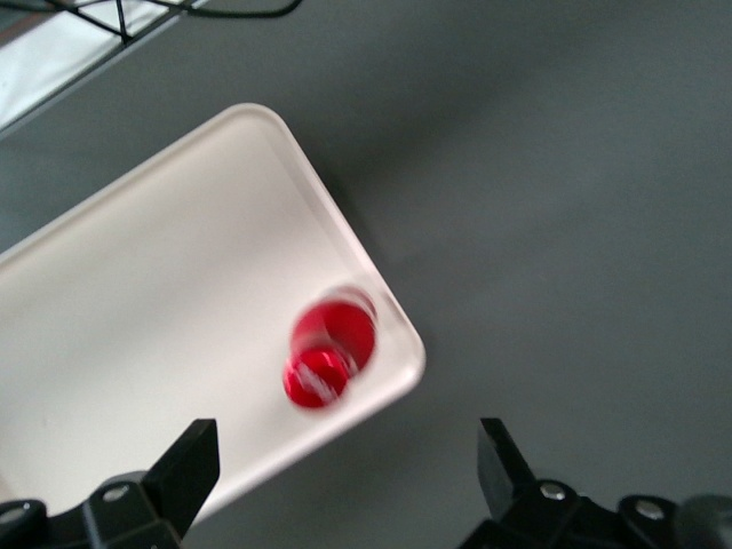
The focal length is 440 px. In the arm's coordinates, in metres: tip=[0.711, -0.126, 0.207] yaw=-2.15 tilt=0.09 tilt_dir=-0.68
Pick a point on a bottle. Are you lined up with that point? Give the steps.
Bottle: at (334, 334)
Going straight down, the gripper lands at: (350, 382)
Offset right in the image ≈ -0.009 m
Offset up in the image ≈ 0.021 m
Image right, in the arm's axes = (cos(yaw), sin(yaw)) = (cos(-2.15), sin(-2.15)) = (-0.547, -0.837)
Image up, in the arm's axes = (-sin(yaw), cos(yaw)) = (0.837, -0.547)
Move = offset right × image right + offset up × image up = -0.009 × (-0.547, -0.837) + 0.021 × (0.837, -0.547) = (0.022, -0.004) m
Goal = tip + move = (0.711, -0.126) + (0.022, -0.004) = (0.733, -0.130) m
Distance to move = √(0.022² + (-0.004)²) = 0.022 m
Lined up (within 0.02 m)? 0.022 ≥ 0.02, so no
